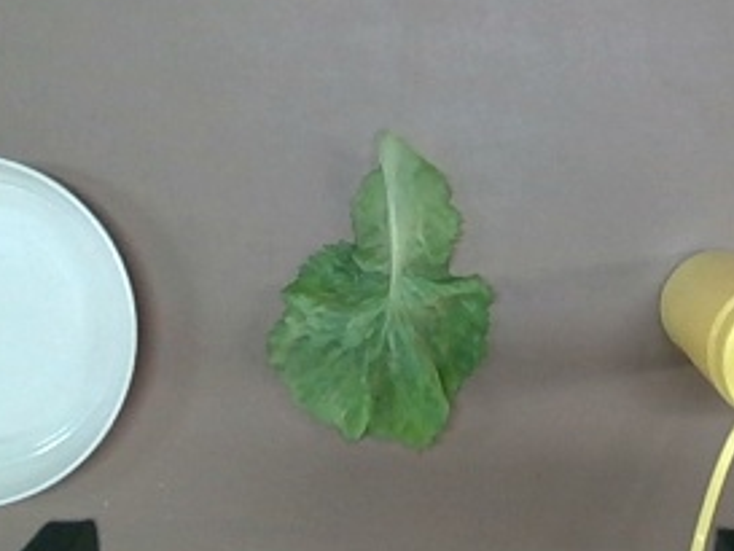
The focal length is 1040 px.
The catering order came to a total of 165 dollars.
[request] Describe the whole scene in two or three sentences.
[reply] A green leaf with ruffled edges and a pale central rib lies on a plain brownish-grey surface. A white plate is partly visible on the left, and a yellow cylindrical object and a curved yellow edge are partly in view on the right. Small dark shapes show at the bottom corners.
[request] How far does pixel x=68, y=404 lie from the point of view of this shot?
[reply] 62.2 cm
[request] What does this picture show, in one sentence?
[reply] It shows a leafy green lying on a brownish-grey surface between a partly visible white plate and a yellow cylindrical object.
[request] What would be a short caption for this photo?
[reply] Green leaf on a plain tabletop
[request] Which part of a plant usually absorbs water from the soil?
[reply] The roots
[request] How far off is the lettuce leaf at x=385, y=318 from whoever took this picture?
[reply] 58.6 cm
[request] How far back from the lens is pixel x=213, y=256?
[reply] 61.2 cm
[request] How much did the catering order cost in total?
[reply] 165 dollars
